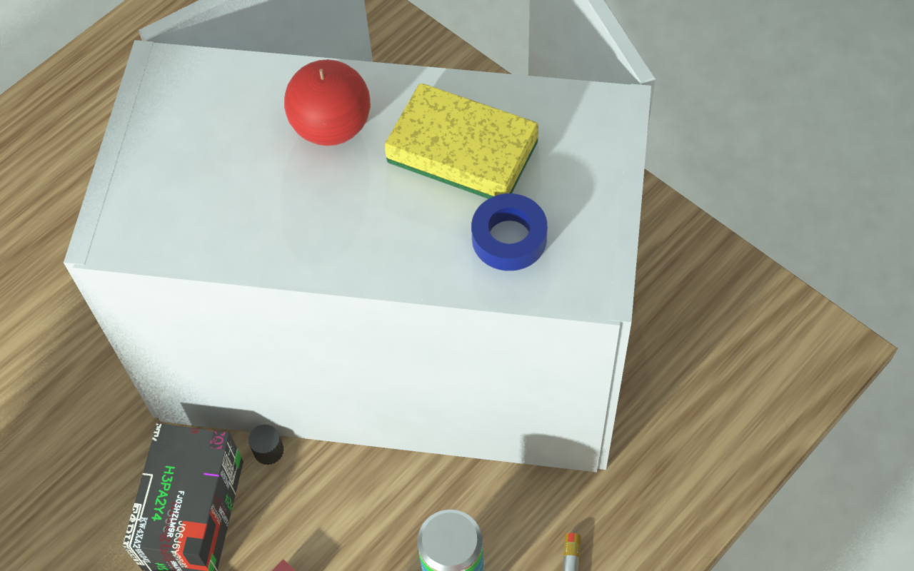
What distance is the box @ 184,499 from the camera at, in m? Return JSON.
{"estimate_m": 1.19}
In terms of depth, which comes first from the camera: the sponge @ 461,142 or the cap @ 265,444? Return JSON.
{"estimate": "sponge"}
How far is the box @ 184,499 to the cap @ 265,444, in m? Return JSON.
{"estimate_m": 0.10}
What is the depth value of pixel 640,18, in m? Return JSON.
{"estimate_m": 2.32}
